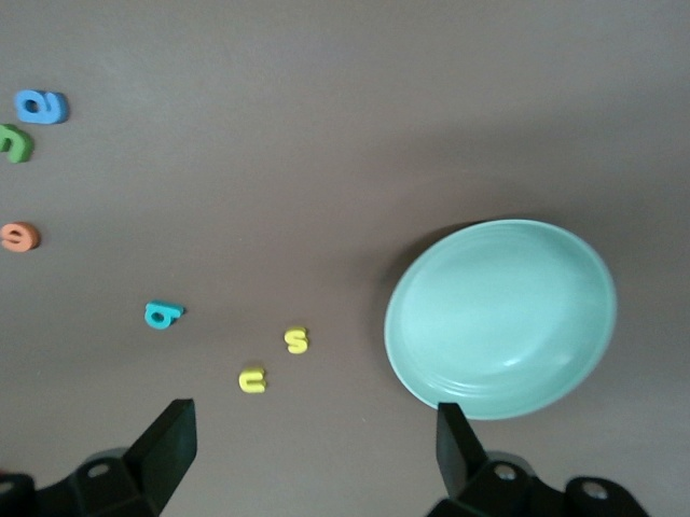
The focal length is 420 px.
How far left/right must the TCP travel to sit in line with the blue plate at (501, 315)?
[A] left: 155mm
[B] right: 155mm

B

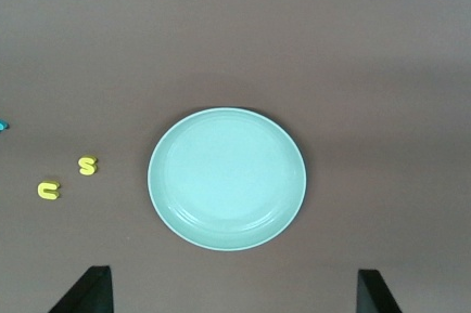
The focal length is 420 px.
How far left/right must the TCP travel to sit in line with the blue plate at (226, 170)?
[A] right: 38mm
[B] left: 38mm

B

